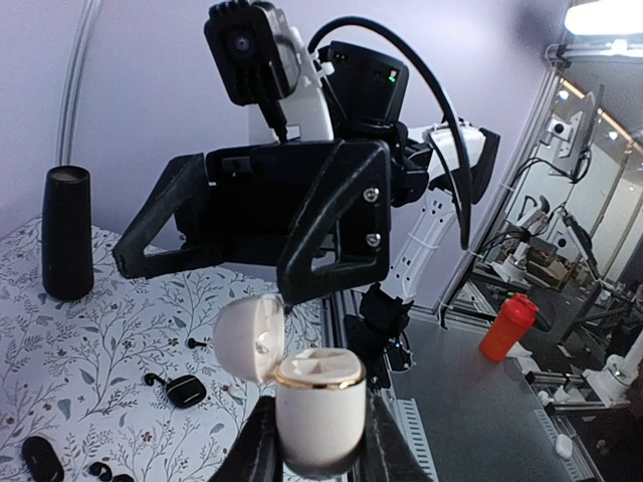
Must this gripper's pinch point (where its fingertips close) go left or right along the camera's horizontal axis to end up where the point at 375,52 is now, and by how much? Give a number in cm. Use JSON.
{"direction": "right", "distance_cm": 4.1}

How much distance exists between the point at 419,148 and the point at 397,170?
0.05 metres

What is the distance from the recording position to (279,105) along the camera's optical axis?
166 millimetres

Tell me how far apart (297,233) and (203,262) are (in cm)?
9.1

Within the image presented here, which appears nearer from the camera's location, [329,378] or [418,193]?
[329,378]

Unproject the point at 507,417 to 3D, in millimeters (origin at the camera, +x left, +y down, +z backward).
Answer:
(-388, 371, -562)

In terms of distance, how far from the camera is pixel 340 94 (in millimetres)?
227

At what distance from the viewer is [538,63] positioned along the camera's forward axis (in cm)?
61.1

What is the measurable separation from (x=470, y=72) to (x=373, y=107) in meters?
0.55

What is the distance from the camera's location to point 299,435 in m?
0.07

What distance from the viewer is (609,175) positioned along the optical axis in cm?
271.7

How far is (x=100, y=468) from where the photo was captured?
10.50 inches

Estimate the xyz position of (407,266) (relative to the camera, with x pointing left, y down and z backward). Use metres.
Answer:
(-0.144, 0.049, -0.541)

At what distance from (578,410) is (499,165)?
2.110 ft

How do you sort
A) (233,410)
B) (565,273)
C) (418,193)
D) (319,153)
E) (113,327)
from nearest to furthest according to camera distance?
(319,153), (418,193), (233,410), (113,327), (565,273)

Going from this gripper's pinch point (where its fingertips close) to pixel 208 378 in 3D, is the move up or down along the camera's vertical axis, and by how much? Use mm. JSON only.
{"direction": "down", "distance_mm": 157}

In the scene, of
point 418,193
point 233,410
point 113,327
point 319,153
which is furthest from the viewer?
point 113,327

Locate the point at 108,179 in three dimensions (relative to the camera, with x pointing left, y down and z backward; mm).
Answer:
(496, -134, -697)

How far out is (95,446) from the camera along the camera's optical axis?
29.0 cm

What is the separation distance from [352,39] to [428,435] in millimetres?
736

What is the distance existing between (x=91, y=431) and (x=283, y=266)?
1.325 ft

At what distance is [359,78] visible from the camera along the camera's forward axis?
225 millimetres

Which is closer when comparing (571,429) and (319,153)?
(319,153)

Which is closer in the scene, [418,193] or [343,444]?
[343,444]

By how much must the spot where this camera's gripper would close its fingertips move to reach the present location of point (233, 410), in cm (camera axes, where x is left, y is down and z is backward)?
(11.8, 19.0, -33.1)

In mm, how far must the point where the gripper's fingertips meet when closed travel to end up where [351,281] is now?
57

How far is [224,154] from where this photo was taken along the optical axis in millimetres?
189
